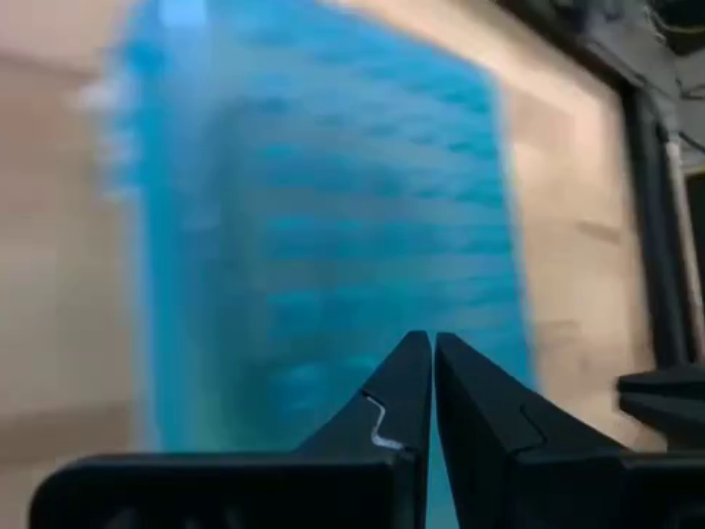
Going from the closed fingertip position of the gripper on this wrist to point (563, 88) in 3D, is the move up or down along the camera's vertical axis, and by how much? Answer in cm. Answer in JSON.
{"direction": "up", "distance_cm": 16.0}

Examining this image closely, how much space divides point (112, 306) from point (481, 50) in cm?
26.1

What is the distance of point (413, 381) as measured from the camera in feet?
0.256

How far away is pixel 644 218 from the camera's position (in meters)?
0.433

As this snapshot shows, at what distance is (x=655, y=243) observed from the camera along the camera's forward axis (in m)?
0.426

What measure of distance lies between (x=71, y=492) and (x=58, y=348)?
4.42 inches

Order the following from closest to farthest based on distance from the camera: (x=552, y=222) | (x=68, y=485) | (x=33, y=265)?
(x=68, y=485) < (x=33, y=265) < (x=552, y=222)

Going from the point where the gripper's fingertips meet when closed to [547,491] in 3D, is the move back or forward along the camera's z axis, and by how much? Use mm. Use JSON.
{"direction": "back", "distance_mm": 62}

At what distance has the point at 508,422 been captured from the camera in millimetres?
64

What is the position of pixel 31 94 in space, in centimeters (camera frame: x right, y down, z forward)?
(-9.0, -4.8, 14.0)

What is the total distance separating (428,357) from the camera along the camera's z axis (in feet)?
0.293

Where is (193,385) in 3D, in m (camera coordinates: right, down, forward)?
(-0.048, 0.037, 0.148)

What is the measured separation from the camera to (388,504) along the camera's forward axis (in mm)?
35

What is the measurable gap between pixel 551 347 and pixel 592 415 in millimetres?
69

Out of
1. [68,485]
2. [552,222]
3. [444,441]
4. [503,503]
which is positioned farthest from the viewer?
[552,222]

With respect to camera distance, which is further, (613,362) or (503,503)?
(613,362)

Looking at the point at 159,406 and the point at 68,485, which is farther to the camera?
the point at 159,406

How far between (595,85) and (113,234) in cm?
42.1

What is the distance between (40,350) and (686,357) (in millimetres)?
481

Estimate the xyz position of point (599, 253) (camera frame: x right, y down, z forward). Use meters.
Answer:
(0.200, -0.009, 0.369)

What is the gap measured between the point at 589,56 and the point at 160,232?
391mm

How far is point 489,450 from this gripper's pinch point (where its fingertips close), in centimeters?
4.5

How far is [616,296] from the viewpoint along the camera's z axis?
37.6cm

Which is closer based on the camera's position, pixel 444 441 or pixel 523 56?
pixel 444 441

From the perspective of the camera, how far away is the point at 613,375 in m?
0.353

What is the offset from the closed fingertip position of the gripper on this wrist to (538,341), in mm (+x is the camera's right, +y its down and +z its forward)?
(99, 28, 182)

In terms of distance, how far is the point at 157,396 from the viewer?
14.5cm
